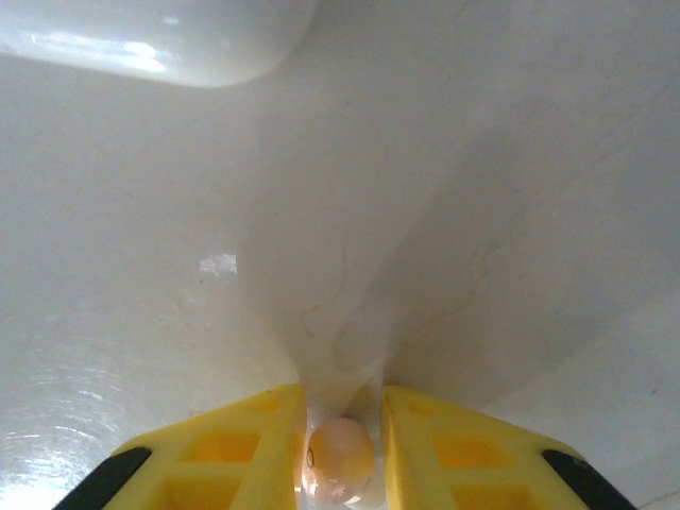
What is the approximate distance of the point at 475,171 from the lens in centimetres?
6.4

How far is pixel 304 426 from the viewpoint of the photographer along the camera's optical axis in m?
0.09

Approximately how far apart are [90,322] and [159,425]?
0.03 metres

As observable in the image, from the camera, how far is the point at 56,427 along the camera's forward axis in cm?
11.1

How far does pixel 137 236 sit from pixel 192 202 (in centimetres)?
1.4

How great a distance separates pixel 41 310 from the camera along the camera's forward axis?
0.292ft

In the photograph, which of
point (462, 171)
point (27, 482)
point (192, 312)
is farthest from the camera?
point (27, 482)

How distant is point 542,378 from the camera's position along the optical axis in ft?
0.28

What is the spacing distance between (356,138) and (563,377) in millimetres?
64

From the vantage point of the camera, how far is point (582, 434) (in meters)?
0.09

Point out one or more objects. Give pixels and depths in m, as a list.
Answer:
- pale pink earbud [341,458]: 0.089 m
- white glossy case [159,43]: 0.058 m

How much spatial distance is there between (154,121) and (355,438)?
75mm

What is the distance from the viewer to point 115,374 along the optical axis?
0.10 metres

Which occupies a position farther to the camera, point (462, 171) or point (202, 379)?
point (202, 379)

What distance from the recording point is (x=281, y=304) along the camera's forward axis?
81 millimetres

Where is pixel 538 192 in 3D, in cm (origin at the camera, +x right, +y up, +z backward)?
(3.1, 1.0, -6.5)

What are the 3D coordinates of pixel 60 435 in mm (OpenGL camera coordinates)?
(-76, -49, -113)

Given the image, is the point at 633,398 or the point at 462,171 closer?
the point at 462,171
